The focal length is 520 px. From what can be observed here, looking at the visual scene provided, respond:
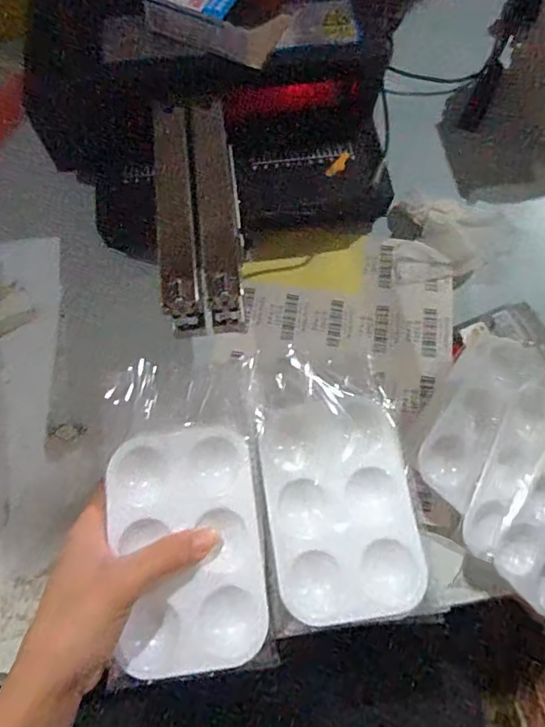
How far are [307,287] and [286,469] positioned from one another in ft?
0.605

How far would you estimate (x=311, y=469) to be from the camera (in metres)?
0.339

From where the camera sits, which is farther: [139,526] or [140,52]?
[140,52]

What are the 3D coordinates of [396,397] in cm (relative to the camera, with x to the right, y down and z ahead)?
(10.2, 2.5, 43.3)

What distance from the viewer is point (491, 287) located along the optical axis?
0.463 meters

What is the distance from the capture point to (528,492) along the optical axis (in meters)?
0.367

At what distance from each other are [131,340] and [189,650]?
235 mm

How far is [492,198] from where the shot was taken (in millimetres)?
493

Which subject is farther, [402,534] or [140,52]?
[140,52]

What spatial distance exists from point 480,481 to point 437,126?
0.359 meters

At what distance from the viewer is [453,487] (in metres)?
0.371

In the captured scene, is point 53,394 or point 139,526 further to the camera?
point 53,394

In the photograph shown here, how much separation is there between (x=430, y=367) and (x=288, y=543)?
0.628ft

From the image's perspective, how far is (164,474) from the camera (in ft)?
1.056

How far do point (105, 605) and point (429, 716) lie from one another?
0.269m

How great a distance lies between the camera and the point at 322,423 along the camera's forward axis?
351 mm

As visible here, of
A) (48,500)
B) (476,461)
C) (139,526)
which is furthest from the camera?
(48,500)

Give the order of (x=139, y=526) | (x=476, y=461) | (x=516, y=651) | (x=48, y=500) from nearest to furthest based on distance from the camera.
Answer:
1. (x=139, y=526)
2. (x=476, y=461)
3. (x=48, y=500)
4. (x=516, y=651)

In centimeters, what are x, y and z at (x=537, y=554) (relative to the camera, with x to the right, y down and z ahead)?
(17.7, 12.4, 37.2)

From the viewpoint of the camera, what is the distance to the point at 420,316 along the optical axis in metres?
0.448

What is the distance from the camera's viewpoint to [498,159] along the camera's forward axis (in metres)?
0.506

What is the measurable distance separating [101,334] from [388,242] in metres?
0.272

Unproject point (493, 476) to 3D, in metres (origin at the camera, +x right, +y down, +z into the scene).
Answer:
(0.150, 0.074, 0.368)
